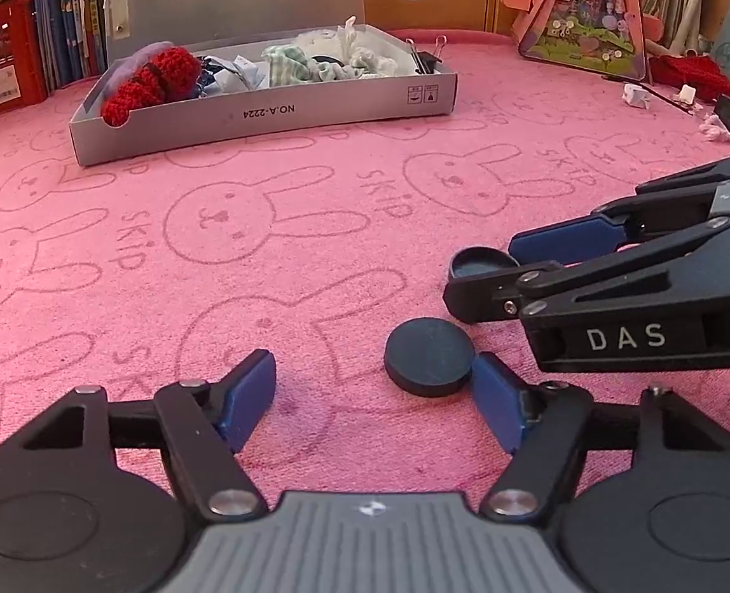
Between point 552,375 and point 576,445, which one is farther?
point 552,375

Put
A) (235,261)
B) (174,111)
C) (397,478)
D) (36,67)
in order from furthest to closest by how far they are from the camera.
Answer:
(36,67), (174,111), (235,261), (397,478)

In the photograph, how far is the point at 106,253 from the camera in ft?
0.733

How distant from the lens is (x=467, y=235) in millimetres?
239

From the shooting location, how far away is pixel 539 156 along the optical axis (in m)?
0.316

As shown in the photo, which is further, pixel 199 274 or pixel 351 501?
pixel 199 274

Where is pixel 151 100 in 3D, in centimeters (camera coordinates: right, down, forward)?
(-15.5, -13.8, 29.7)

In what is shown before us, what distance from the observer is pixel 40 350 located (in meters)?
0.173

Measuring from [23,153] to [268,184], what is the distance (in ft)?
0.842

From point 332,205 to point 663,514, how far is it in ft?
0.747

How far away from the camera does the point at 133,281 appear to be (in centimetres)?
20.8

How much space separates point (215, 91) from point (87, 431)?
1.099 ft

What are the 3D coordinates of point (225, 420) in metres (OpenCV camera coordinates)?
(-0.031, 0.028, 0.102)

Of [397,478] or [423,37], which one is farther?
[423,37]

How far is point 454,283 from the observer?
18.1cm

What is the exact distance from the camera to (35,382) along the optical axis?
160mm

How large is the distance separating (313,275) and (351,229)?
0.128ft

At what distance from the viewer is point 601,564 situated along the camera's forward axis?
0.047m

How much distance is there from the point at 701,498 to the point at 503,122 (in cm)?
35.8

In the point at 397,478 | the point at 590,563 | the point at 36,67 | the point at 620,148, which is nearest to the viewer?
the point at 590,563

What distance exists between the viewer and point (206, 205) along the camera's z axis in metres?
0.257

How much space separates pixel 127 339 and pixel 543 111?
38.2cm

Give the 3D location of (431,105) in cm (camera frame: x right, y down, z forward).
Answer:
(5.3, -15.1, 35.5)
